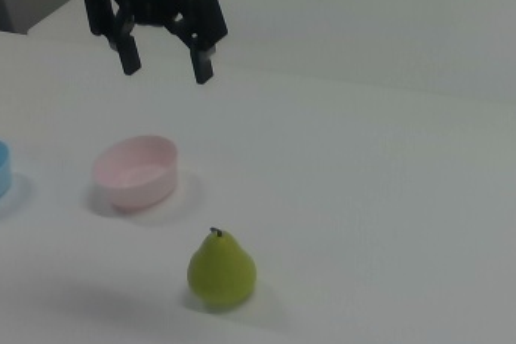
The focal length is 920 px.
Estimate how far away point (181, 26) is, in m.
0.87
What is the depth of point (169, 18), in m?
0.87
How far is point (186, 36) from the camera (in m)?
0.88
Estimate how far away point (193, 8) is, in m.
0.85
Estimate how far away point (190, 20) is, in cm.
88.5
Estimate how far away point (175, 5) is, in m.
0.87
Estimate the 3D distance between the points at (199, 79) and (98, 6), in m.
0.13
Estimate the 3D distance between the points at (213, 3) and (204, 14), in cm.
1.8
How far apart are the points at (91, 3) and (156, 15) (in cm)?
8.4
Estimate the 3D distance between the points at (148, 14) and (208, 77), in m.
0.08
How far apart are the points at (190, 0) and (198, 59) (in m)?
0.07
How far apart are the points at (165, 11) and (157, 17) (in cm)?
1.0
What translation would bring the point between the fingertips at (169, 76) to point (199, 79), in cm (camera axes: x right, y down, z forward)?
3.5, 0.5, -3.4
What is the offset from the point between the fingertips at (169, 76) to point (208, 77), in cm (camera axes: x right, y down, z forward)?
4.4, 0.3, -3.4
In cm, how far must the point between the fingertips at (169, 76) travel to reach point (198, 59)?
5.7
